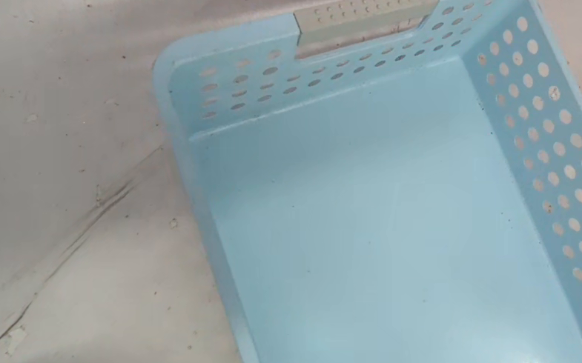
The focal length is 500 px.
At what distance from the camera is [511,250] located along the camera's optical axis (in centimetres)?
31.5

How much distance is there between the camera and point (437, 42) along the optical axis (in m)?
0.307

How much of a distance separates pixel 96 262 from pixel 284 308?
93mm

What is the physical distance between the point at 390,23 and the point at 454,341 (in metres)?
0.181

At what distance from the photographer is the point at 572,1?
1.218 ft

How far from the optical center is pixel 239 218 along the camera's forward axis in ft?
0.971

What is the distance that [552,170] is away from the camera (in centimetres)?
28.7

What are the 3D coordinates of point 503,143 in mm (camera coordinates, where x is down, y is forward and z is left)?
(-24, 324, -146)

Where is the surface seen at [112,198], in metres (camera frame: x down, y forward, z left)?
(0.006, 0.293, 0.085)

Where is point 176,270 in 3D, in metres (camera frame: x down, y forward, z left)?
(0.041, 0.290, 0.053)

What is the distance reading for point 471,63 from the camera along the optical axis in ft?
1.084

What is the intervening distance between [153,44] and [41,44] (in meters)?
0.051

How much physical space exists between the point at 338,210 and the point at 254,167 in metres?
0.053

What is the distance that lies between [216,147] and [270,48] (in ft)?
0.265

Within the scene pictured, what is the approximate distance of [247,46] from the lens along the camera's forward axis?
231mm

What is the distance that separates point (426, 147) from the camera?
0.321 meters

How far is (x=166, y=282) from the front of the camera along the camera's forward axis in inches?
11.36

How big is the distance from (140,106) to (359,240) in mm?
139
